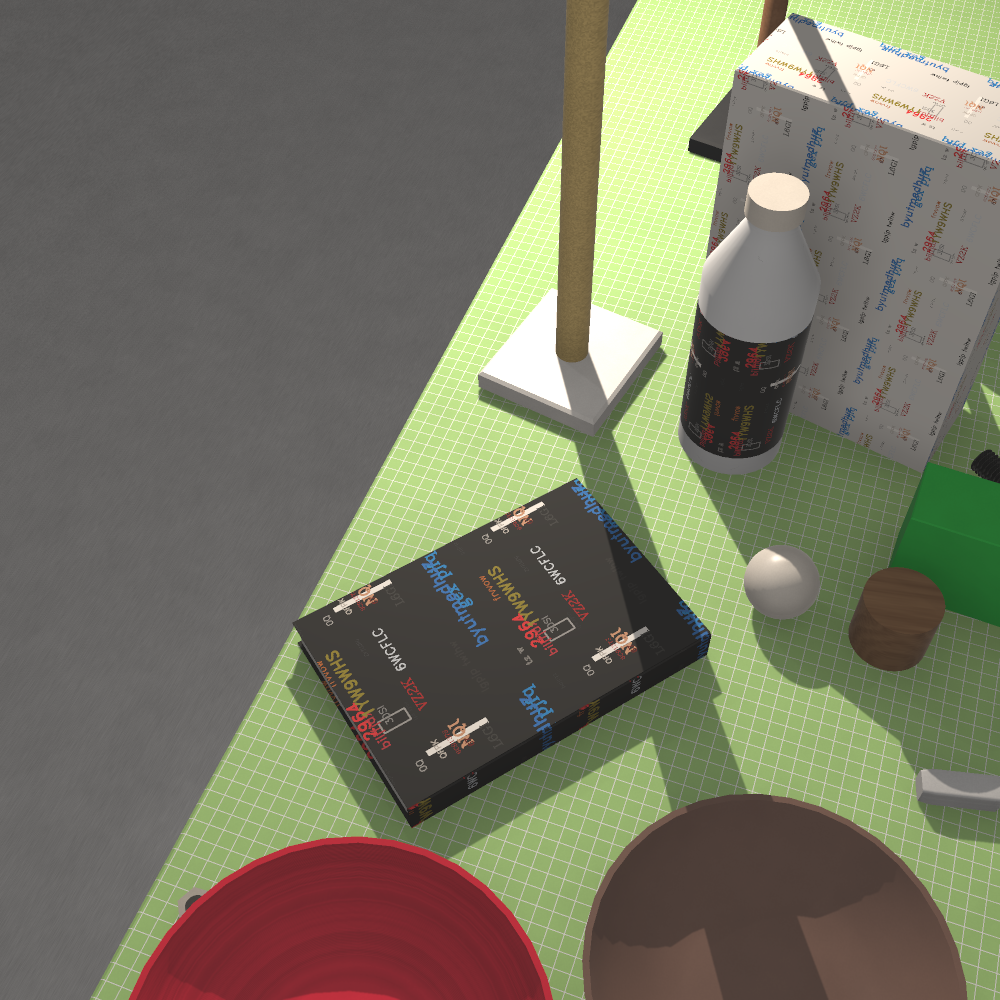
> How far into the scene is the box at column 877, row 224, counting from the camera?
63.0 cm.
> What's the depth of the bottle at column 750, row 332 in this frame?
64.1 cm.
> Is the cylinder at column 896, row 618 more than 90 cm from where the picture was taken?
Nope.
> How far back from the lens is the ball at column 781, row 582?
64.0 cm.
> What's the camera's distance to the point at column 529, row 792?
60.8 cm.
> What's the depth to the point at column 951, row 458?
73.7 cm.
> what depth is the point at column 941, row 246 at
61.7 cm.
